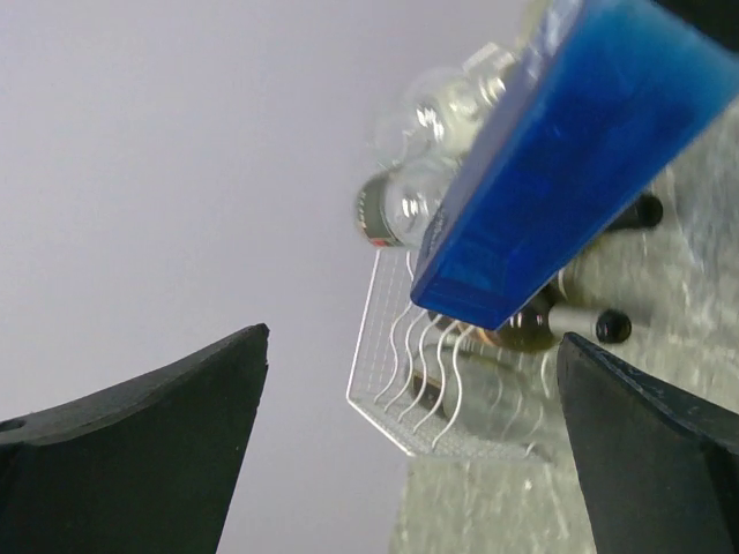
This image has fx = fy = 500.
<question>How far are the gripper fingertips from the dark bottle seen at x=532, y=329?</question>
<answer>Approx. 325 millimeters.</answer>
